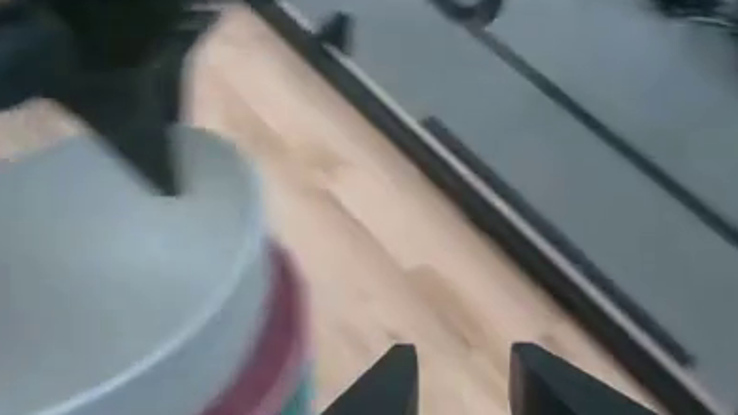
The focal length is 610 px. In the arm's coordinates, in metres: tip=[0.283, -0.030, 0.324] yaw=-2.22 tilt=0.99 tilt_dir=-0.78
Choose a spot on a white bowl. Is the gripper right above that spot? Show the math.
White bowl: at (44, 332)
Going straight down, the gripper lands: below the picture
Error right in the picture ≈ -0.144 m
Error up in the picture ≈ 0.088 m
Picture right, in the arm's axes = (cos(yaw), sin(yaw)) = (cos(-2.22), sin(-2.22)) = (-0.605, -0.797)
Picture up, in the arm's axes = (-sin(yaw), cos(yaw)) = (0.797, -0.605)
Move = error right * picture right + error up * picture up = -0.144 * (-0.605, -0.797) + 0.088 * (0.797, -0.605) = (0.157, 0.062) m
Goal = tip + move = (0.283, -0.030) + (0.157, 0.062) = (0.440, 0.032) m
Length of the move = sqrt(0.157^2 + 0.062^2) = 0.169 m
Lined up (within 0.02 m)? 0.169 >= 0.02, so no
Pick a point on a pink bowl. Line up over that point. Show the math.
Pink bowl: at (253, 398)
Going straight down, the gripper lands: below the picture
Error right in the picture ≈ -0.044 m
Error up in the picture ≈ 0.050 m
Picture right, in the arm's axes = (cos(yaw), sin(yaw)) = (cos(-2.22), sin(-2.22)) = (-0.605, -0.797)
Picture up, in the arm's axes = (-sin(yaw), cos(yaw)) = (0.797, -0.605)
Move = error right * picture right + error up * picture up = -0.044 * (-0.605, -0.797) + 0.050 * (0.797, -0.605) = (0.066, 0.005) m
Goal = tip + move = (0.283, -0.030) + (0.066, 0.005) = (0.349, -0.025) m
Length of the move = sqrt(0.066^2 + 0.005^2) = 0.066 m
Lined up already (within 0.02 m)? 0.066 >= 0.02, so no
